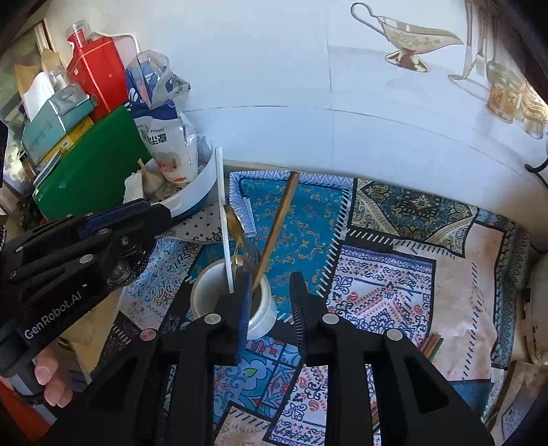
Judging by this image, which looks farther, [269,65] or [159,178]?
[159,178]

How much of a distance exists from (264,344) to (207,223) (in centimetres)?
23.9

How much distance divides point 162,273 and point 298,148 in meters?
0.332

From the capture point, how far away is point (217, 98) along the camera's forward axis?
0.310 metres

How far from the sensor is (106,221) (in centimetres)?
9.6

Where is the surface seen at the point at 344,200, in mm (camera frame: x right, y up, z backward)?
(138, 48, -364)

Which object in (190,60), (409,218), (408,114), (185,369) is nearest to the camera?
(185,369)

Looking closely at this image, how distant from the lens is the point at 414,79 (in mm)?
157

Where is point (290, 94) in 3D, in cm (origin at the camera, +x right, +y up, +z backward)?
(3.2, 18.8, -25.9)

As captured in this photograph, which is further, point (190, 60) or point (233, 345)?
point (190, 60)

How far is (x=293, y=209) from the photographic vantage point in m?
0.383

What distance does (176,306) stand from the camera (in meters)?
0.314

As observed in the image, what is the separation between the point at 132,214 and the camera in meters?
0.104

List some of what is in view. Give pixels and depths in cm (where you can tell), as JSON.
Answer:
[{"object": "white cup", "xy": [212, 284], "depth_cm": 24.2}, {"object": "green box", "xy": [89, 164]}, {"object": "white chopstick", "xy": [222, 219], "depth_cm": 21.9}, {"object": "red tin", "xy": [99, 72]}, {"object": "brown wooden chopstick", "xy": [277, 219], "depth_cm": 17.9}]

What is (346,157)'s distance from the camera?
1.010 feet

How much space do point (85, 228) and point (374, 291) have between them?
33.2 centimetres

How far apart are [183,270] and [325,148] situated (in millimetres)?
319

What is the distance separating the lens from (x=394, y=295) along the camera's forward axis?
0.256 m
